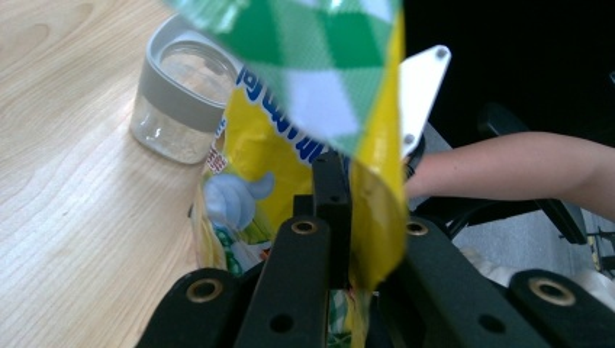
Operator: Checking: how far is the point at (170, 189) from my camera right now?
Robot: 27.8cm
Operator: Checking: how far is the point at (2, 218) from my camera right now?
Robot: 21.1cm
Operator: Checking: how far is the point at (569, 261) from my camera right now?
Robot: 218.4cm
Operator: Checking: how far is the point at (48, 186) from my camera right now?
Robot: 23.1cm
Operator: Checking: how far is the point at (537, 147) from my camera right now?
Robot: 32.8cm
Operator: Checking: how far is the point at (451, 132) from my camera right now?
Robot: 149.5cm
